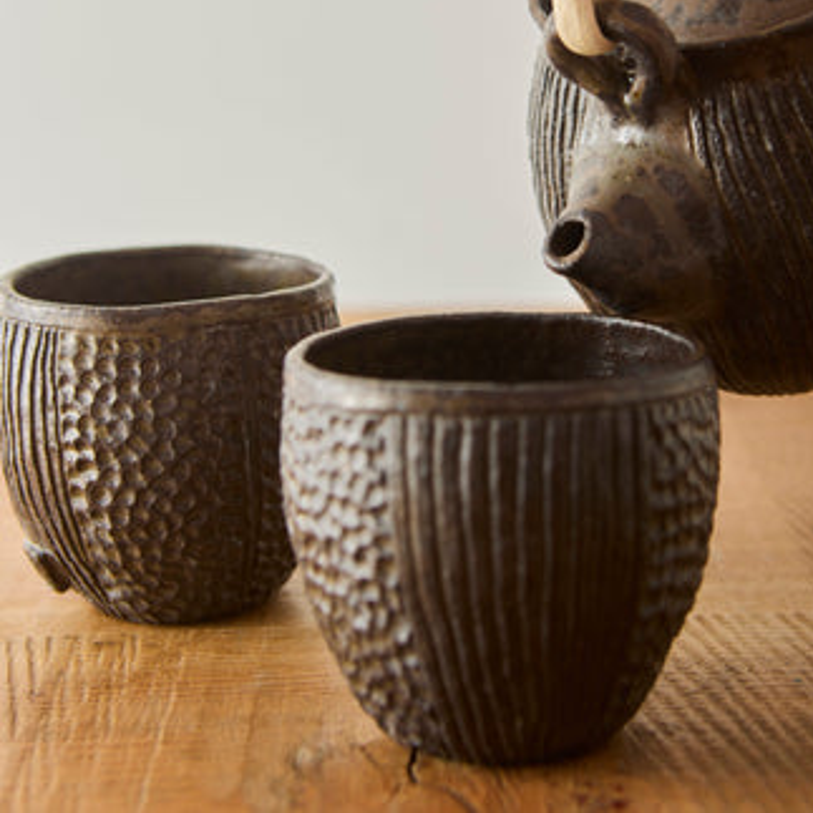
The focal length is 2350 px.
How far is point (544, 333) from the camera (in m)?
0.53
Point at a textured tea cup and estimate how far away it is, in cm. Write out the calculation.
Pixel: (499, 522)
Edge pixels: (489, 315), (509, 763)
Apparent size = sqrt((509 - 489)^2 + (763 - 315)^2) = 448 px
Actual size: about 8.9 cm
Depth = focal length * actual size / apparent size = 2350 * 8.9 / 448 = 46.7 cm
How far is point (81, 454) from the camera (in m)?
0.56
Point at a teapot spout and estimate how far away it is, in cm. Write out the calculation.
Pixel: (643, 247)
Edge pixels: (547, 235), (718, 257)
Apparent size = sqrt((718 - 547)^2 + (257 - 235)^2) = 172 px
Actual size: about 3.8 cm
Depth = focal length * actual size / apparent size = 2350 * 3.8 / 172 = 51.9 cm
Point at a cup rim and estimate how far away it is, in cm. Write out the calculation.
Pixel: (502, 391)
Edge pixels: (285, 371), (713, 371)
Apparent size = 713 - 285 = 428 px
Actual size: about 8.4 cm
Depth = focal length * actual size / apparent size = 2350 * 8.4 / 428 = 46.1 cm
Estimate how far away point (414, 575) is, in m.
0.46
